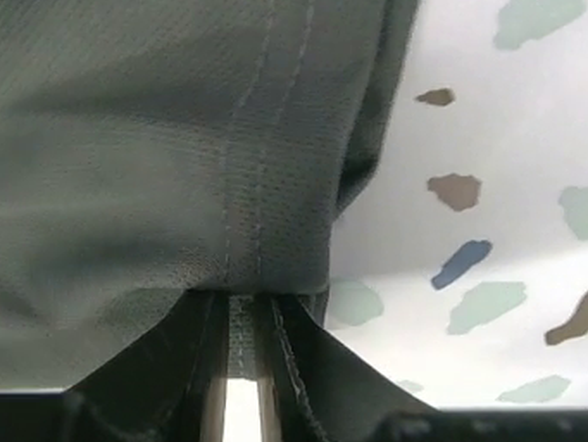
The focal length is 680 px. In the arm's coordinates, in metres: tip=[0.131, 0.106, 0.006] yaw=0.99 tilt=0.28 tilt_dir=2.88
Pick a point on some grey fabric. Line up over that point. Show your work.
Grey fabric: at (43, 49)
Spot straight below the gripper: (240, 284)
Gap right in the image ~ -0.035 m
Gap up in the image ~ 0.054 m
Image right, in the arm's axes = (cos(yaw), sin(yaw)) = (cos(0.99), sin(0.99)) = (0.549, 0.836)
Image up, in the arm's axes = (-sin(yaw), cos(yaw)) = (-0.836, 0.549)
Move = gap right * image right + gap up * image up = -0.035 * (0.549, 0.836) + 0.054 * (-0.836, 0.549) = (-0.064, 0.000) m
Target = tip + move = (0.131, 0.106) + (-0.064, 0.000) = (0.067, 0.106) m
Distance to move = sqrt((-0.064)**2 + 0.000**2) = 0.064 m
Lined up already (within 0.02 m)? 0.064 >= 0.02, so no
